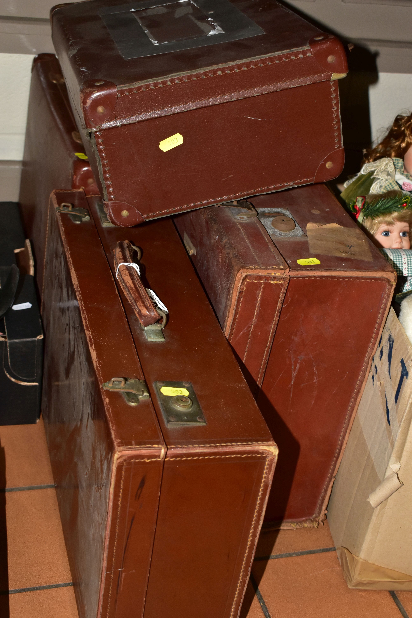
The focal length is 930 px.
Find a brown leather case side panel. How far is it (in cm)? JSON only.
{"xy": [317, 382], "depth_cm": 112.0}
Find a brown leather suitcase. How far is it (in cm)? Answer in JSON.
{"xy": [303, 325], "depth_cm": 107.3}
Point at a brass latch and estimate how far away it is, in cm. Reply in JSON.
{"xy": [128, 389], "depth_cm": 93.5}
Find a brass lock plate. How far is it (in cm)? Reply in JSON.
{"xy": [179, 404], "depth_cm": 92.8}
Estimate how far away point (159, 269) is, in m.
1.131
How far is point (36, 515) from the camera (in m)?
1.214
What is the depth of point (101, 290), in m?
1.071
